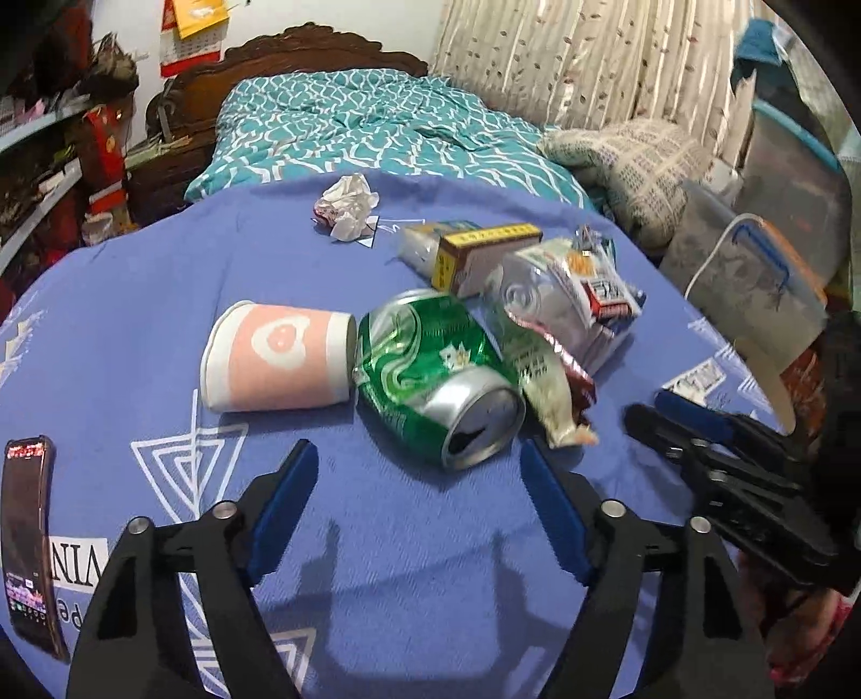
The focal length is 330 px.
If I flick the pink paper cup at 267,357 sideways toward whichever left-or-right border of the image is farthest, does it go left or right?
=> right
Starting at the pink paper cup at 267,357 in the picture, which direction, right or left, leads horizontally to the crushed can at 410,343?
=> right
